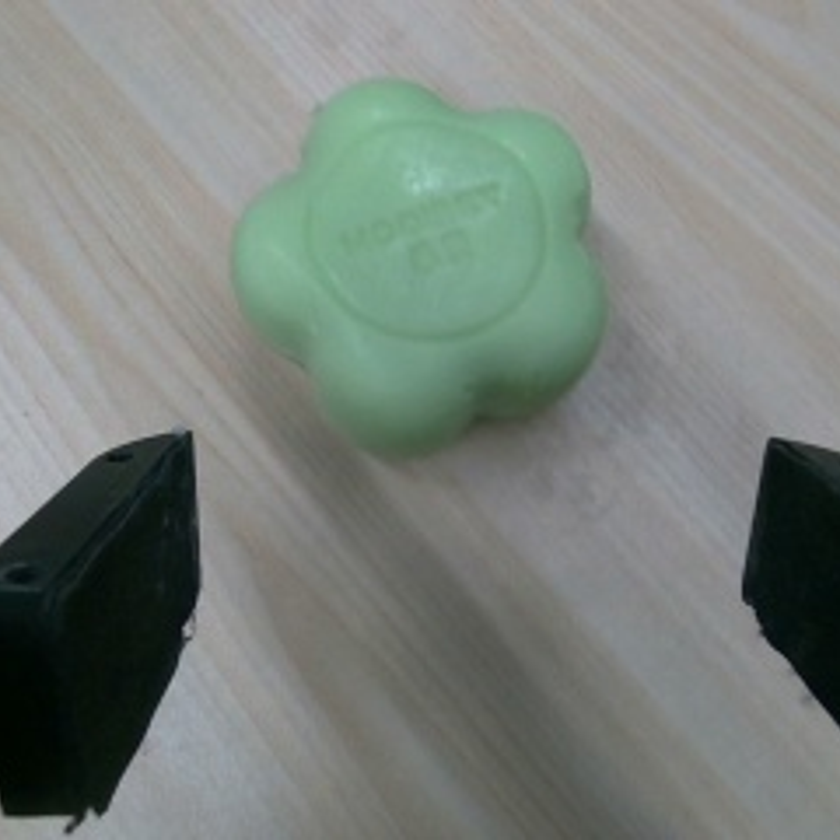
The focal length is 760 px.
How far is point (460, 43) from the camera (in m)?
0.172
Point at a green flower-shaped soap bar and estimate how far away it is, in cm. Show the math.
Position in the image: (418, 278)
Edge pixels: (317, 117), (551, 400)
Span in the image = sqrt((551 - 317)^2 + (400 - 117)^2) = 367 px
Physical span ≈ 6.4 cm
Depth = focal length * physical span / span in the image = 760 * 6.4 / 367 = 13.3 cm
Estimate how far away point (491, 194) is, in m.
0.125
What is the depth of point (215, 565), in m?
0.147
